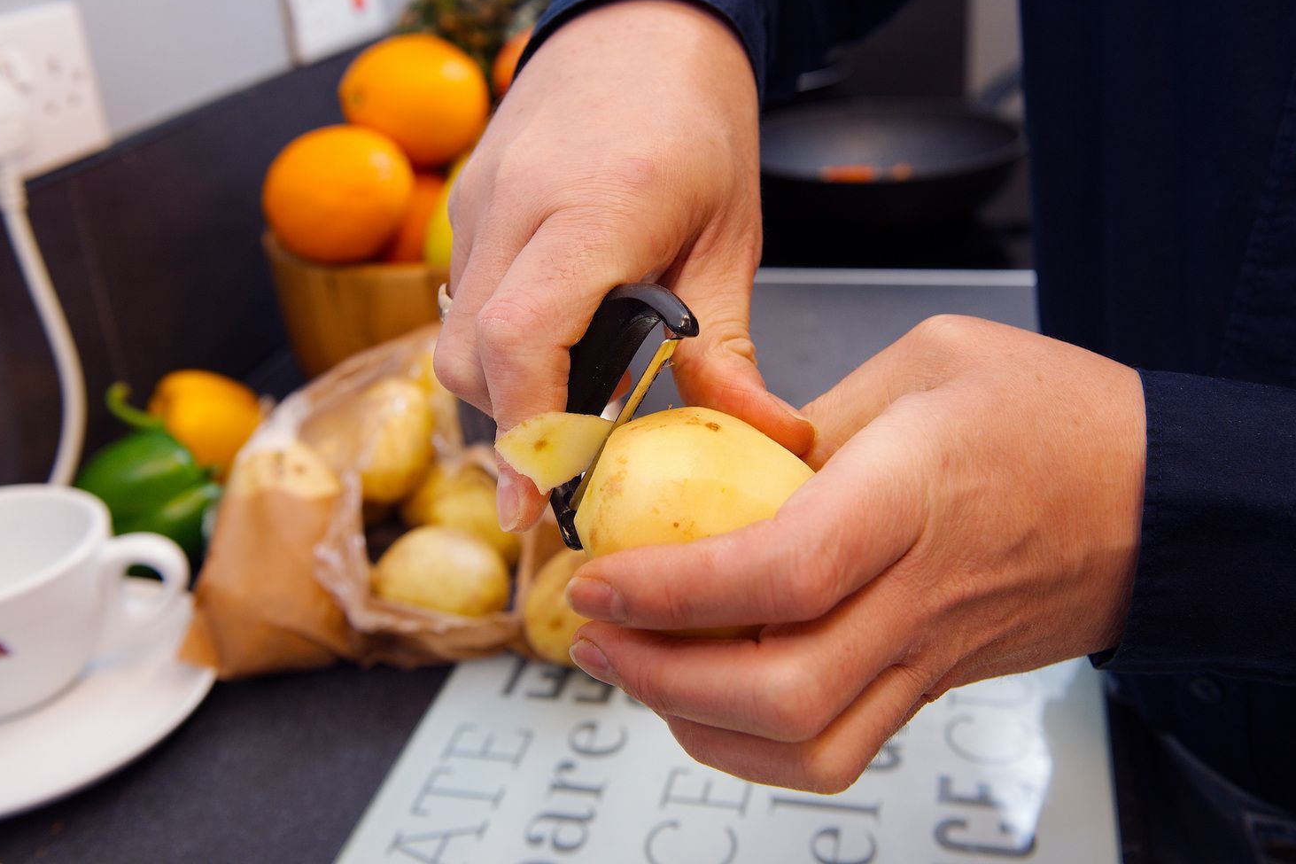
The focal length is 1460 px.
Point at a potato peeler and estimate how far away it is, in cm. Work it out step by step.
Location: (609, 369)
Endpoints: (563, 539), (652, 285)
Apparent size = sqrt((652 - 563)^2 + (539 - 285)^2) = 269 px
Physical size: about 8.5 cm
Depth = focal length * physical size / apparent size = 1460 * 8.5 / 269 = 46.1 cm
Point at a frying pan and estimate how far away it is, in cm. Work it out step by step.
Location: (882, 160)
Endpoints: (762, 167), (1023, 151)
Apparent size = sqrt((1023 - 762)^2 + (167 - 151)^2) = 261 px
Physical size: about 19.5 cm
Depth = focal length * physical size / apparent size = 1460 * 19.5 / 261 = 109.1 cm
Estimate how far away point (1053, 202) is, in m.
0.643
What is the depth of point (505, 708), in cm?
63.4
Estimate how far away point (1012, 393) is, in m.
0.431
